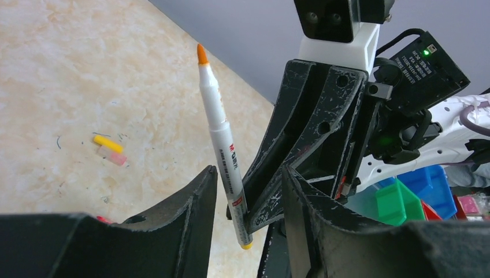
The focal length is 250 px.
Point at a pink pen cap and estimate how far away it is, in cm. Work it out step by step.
Pixel: (109, 154)
Endpoints: (99, 148), (124, 162)
Apparent span = √((124 - 99)² + (162 - 148)²) = 29 px
Real span ≈ 4.0 cm
Distance = focal length · real span / apparent span = 250 · 4.0 / 29 = 34.5 cm
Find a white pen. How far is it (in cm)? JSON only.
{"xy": [220, 131], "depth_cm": 11.3}
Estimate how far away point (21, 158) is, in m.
0.303
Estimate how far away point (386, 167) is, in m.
0.434
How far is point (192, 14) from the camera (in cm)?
67.3
